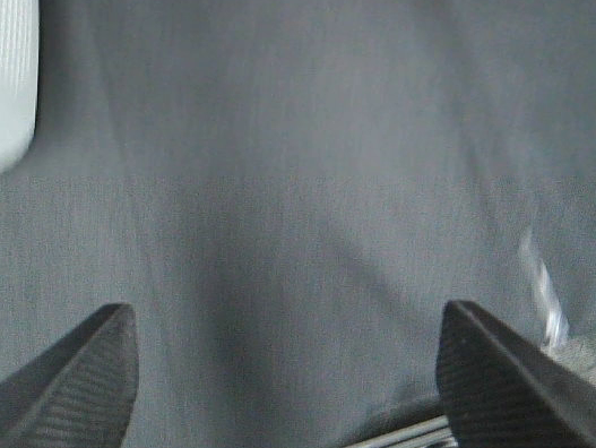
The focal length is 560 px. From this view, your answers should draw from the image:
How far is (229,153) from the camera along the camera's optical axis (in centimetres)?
42.9

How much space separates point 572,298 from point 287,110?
0.267 m

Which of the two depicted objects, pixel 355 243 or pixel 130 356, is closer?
pixel 130 356

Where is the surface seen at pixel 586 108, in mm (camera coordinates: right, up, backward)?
(245, 99, -479)

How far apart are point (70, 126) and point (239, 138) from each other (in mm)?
126

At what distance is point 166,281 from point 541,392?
0.347 meters

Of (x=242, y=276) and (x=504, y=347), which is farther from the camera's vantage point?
(x=242, y=276)

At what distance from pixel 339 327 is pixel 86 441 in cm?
33.2

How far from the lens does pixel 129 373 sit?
114 mm

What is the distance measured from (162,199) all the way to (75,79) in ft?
0.377

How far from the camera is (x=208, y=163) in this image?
0.425 metres

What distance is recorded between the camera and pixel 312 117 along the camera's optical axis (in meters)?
0.444

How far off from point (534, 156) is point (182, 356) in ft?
1.053

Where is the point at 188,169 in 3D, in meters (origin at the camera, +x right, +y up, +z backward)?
(-0.084, 0.042, -0.422)

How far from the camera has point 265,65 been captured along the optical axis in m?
0.446

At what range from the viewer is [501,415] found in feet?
0.310

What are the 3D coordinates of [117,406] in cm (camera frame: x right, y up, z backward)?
(-3.4, -3.5, -10.8)

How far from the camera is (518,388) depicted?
0.290ft

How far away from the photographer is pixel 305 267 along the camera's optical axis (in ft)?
1.383

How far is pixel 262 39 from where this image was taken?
0.450 m

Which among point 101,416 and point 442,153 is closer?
point 101,416
